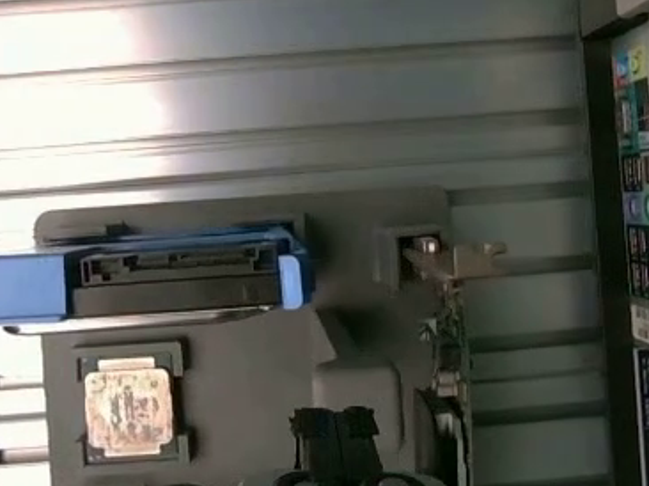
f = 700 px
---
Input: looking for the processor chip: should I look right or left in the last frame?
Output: left
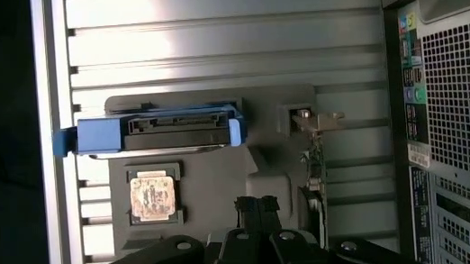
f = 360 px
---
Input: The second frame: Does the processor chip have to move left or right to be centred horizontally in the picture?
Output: right
